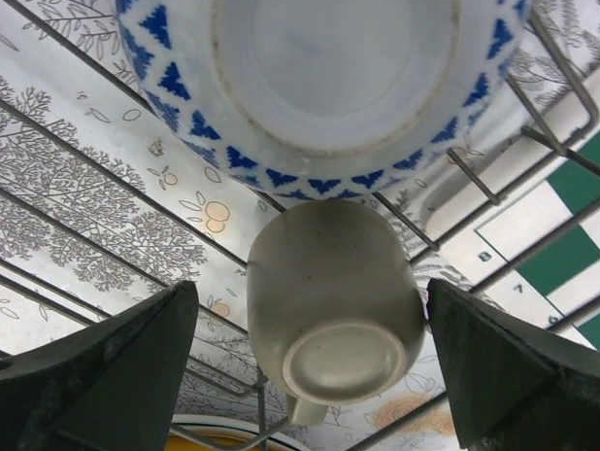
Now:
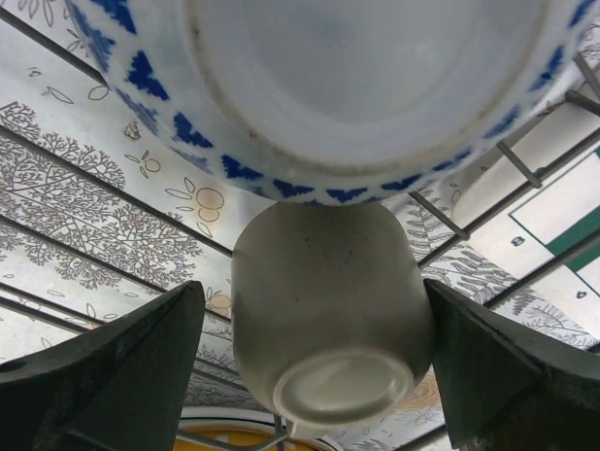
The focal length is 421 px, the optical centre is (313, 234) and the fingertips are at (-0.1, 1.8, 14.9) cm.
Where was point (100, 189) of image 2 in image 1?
[124, 197]
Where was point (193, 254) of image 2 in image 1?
[199, 262]
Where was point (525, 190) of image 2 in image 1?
[487, 207]
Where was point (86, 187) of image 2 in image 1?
[111, 195]
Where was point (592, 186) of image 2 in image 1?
[546, 209]
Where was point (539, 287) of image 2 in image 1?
[508, 304]
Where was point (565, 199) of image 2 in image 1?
[523, 220]
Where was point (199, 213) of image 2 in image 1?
[207, 224]
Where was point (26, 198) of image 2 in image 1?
[58, 203]
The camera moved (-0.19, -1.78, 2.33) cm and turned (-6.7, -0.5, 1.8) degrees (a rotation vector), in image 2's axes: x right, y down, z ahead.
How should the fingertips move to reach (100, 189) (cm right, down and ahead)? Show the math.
In image 1: (124, 197)
Lens distortion: small
Without the rotation = (124, 197) rotated by (6.7, 0.5, -1.8) degrees = (123, 153)
Parallax in y = 153 - 189 = -36 px
Pixels from centre = 153 - 234 = -81 px
Depth = (focal length · move down - pixels from centre · move ahead) / parallax = (421 · (-1.78) - (-81) · 2.33) / (-36) = (-749.38 - (-188.73)) / (-36) = -560.65 / (-36) = 15.6 cm
Right of the camera = (x - centre x) · depth / focal length = (100 - 313) · 15.6 / 421 = -7.9 cm
Down from the camera = (y - centre y) · depth / focal length = (189 - 234) · 15.6 / 421 = -1.7 cm
Offset = (right, down, depth) - fingertips = (-7.9, -1.7, 15.6) - (-0.1, 1.8, 14.9) = (-7.8, -3.5, 0.7) cm
Between the fingers? no
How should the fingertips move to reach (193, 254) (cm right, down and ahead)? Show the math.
In image 1: (199, 262)
Lens distortion: small
Without the rotation = (199, 262) rotated by (6.7, 0.5, -1.8) degrees = (203, 216)
Parallax in y = 216 - 254 = -38 px
Pixels from centre = 216 - 234 = -18 px
Depth = (focal length · move down - pixels from centre · move ahead) / parallax = (421 · (-1.78) - (-18) · 2.33) / (-38) = (-749.38 - (-41.94)) / (-38) = -707.44 / (-38) = 18.6 cm
Right of the camera = (x - centre x) · depth / focal length = (193 - 313) · 18.6 / 421 = -5.3 cm
Down from the camera = (y - centre y) · depth / focal length = (254 - 234) · 18.6 / 421 = 0.9 cm
Offset = (right, down, depth) - fingertips = (-5.3, 0.9, 18.6) - (-0.1, 1.8, 14.9) = (-5.2, -0.9, 3.7) cm
Between the fingers? no
